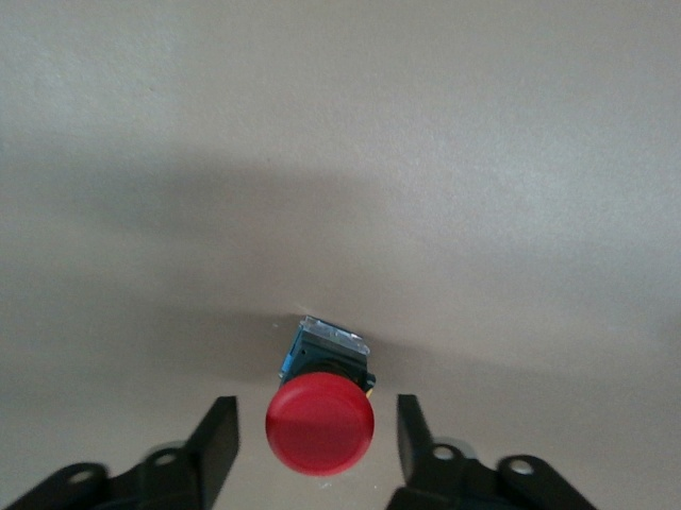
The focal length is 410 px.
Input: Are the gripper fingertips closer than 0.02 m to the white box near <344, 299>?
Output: I can't answer that: there isn't a white box in the photo.
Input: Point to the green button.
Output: I can't find the green button in this picture.
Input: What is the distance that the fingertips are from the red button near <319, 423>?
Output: approx 0.009 m
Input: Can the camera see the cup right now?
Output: No
